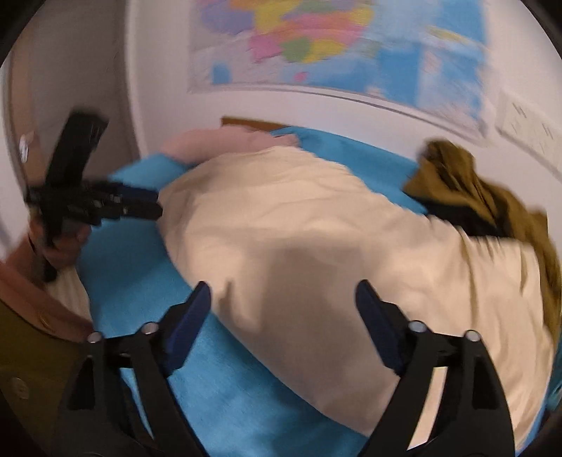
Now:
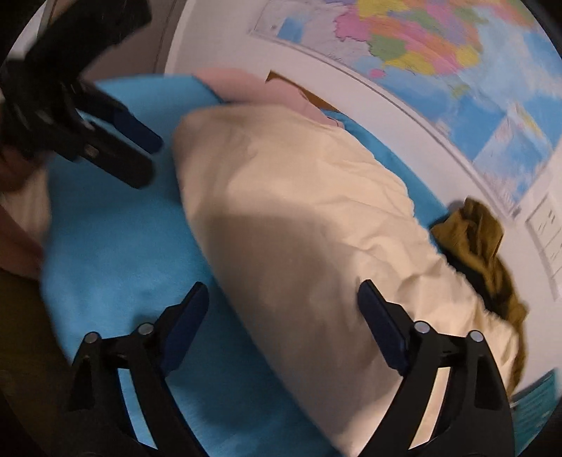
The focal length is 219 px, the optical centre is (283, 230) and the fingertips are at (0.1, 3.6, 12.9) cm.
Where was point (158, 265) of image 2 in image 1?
[167, 300]
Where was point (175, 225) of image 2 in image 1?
[174, 278]
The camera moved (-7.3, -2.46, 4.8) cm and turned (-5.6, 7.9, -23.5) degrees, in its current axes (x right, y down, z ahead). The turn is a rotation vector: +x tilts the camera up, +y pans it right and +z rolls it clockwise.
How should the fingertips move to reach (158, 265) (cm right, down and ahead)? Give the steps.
Match in image 1: (167, 300)
Lens distortion: too large to triangulate
Depth: about 12.7 cm
Right of the camera: about -8.2 cm
Down from the camera: about 2.3 cm
Offset = (right, down, depth) - fingertips = (-8.2, 2.3, 12.7) - (0.1, 3.6, 12.9) = (-8.3, -1.3, -0.2) cm
Would the fingertips close on that exact spot? no
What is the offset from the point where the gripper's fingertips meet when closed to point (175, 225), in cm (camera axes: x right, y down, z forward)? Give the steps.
Match in image 1: (174, 278)
Lens distortion: too large to triangulate
Depth: about 15.1 cm
Right of the camera: about -8.1 cm
Down from the camera: about -0.4 cm
Offset = (right, down, depth) - fingertips = (-8.1, -0.4, 15.1) - (0.1, 3.6, 12.9) = (-8.2, -4.0, 2.2) cm
Would the fingertips close on that exact spot? no
